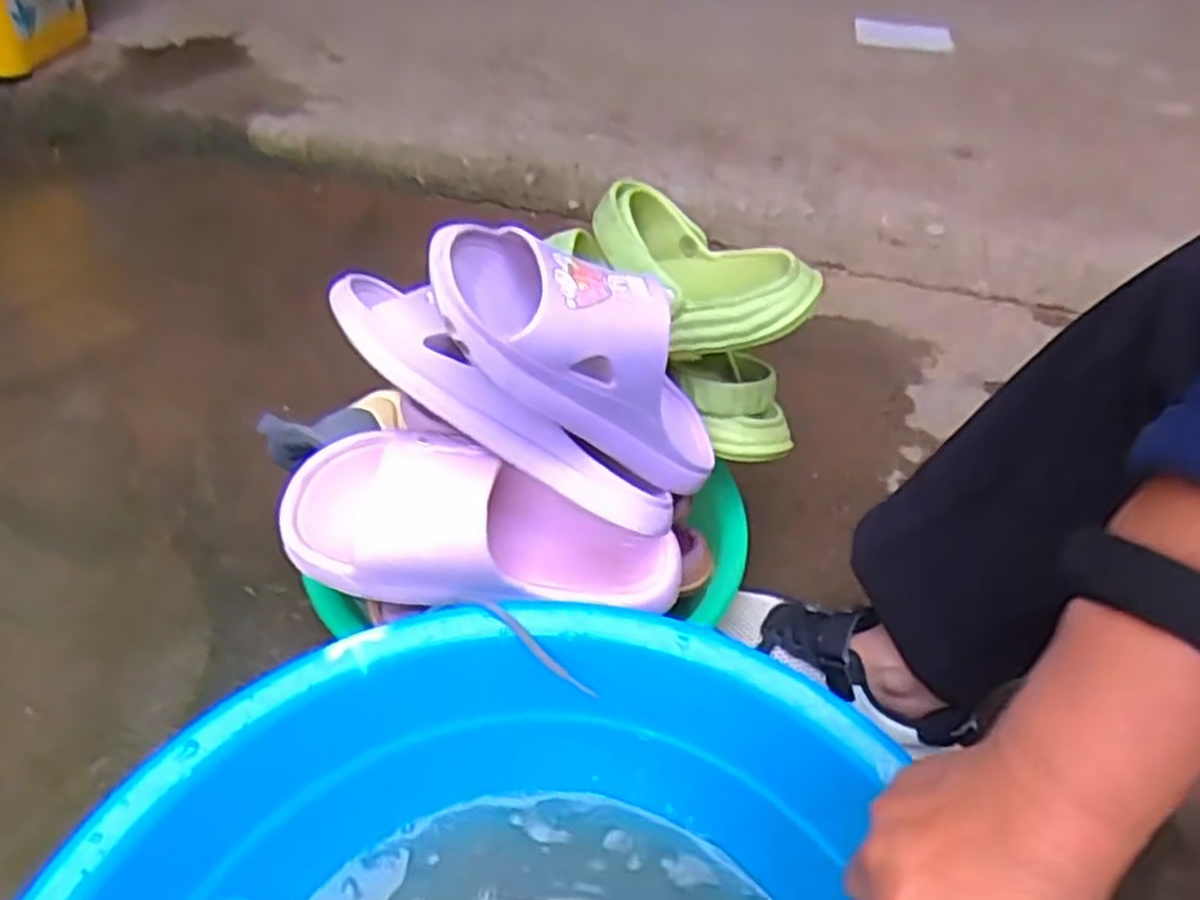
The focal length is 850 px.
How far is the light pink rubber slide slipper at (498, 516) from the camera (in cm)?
54.3
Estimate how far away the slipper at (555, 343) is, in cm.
49.6
